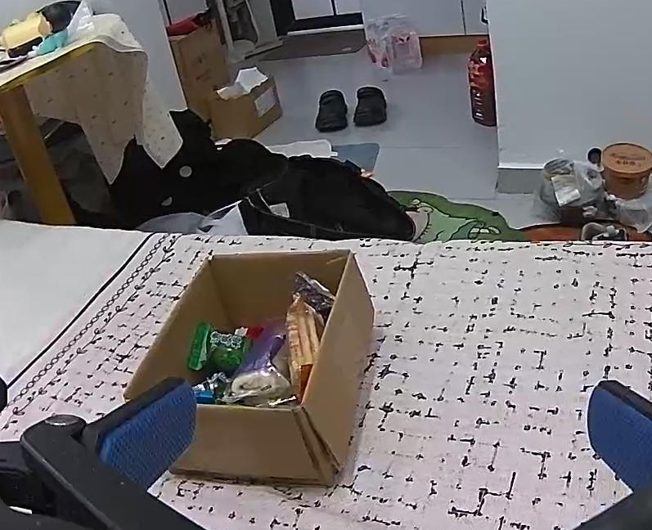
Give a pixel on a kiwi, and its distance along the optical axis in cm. I can't find the kiwi in this picture.
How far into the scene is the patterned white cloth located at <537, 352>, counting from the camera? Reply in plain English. Roughly 51.3 centimeters from the viewpoint.
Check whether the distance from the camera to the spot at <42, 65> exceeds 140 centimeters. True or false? False
